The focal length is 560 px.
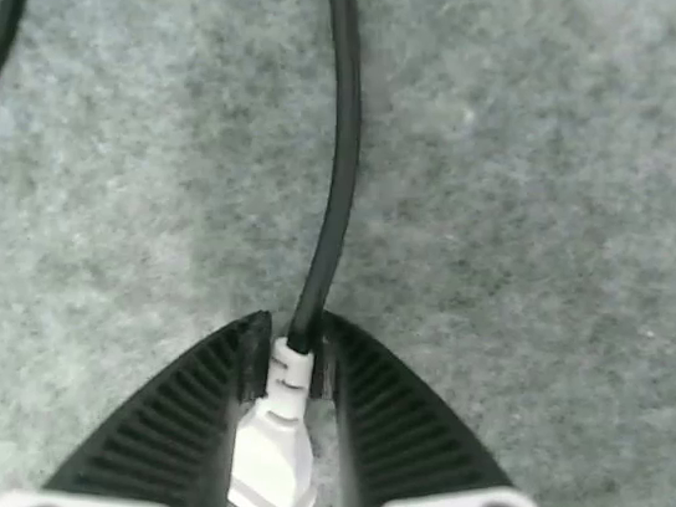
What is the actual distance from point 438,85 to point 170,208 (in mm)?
63

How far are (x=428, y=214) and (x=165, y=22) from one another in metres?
0.067

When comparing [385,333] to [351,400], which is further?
[385,333]

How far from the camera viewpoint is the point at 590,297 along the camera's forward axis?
119 millimetres

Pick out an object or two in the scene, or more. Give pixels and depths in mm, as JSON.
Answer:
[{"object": "white two-prong plug", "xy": [274, 462], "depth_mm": 121}]

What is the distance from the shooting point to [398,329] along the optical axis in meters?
0.125

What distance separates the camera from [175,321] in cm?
13.0

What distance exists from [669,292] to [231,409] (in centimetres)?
9.1

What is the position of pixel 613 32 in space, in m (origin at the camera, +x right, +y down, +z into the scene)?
(0.052, -0.042, 0.106)

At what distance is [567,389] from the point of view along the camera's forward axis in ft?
0.410

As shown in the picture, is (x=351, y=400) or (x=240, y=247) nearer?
(x=351, y=400)

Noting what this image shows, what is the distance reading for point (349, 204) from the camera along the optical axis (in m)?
0.117

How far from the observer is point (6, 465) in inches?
5.70

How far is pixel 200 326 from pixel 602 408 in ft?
0.300

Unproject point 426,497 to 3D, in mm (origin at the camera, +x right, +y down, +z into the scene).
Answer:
(13, 35, 81)

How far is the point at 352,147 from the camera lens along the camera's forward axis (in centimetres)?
11.4

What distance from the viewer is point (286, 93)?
0.115 m
